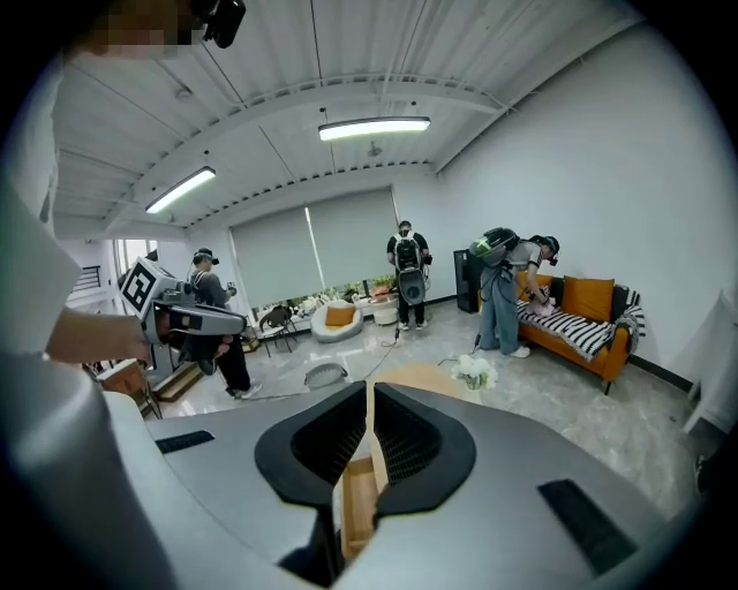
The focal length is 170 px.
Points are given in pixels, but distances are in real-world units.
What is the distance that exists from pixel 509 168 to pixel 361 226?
8.520 ft

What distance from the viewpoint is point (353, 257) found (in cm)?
338.2

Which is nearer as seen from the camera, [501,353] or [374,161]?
[501,353]

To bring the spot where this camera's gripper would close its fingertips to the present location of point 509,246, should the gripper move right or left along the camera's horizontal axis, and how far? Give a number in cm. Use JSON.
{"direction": "right", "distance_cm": 114.5}

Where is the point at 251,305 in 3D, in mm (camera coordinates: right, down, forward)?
(-2529, 142, 3352)

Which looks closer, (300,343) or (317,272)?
(300,343)

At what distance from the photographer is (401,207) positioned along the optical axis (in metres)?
3.12

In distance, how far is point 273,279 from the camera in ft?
10.83

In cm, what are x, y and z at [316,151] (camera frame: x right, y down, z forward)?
(-75.2, -211.8, 199.6)

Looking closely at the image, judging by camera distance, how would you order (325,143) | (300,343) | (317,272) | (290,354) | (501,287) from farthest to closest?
(317,272)
(300,343)
(290,354)
(325,143)
(501,287)

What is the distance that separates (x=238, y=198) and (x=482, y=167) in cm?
418.0

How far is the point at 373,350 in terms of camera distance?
223.3 cm

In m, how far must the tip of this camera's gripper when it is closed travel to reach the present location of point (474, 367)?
0.56

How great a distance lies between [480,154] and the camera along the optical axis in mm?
1893

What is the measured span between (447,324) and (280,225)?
353.8cm

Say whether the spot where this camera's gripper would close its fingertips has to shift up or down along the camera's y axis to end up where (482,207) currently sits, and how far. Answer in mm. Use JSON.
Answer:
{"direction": "up", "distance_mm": 1484}

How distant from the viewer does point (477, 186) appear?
2188 mm

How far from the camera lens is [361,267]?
344.3 cm

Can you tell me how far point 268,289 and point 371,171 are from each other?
313.6 cm

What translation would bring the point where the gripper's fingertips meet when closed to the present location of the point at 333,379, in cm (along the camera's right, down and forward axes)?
(-27.6, 59.3, 120.7)

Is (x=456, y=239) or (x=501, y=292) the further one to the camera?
(x=456, y=239)

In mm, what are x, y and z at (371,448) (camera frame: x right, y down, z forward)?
(11, 589, 562)

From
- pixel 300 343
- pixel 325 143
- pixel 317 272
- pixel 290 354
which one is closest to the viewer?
pixel 325 143

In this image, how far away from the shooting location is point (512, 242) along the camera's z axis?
1.16 metres

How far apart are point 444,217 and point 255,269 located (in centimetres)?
402.6

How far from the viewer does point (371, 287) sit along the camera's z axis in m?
3.57

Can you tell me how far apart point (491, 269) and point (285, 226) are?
3469mm
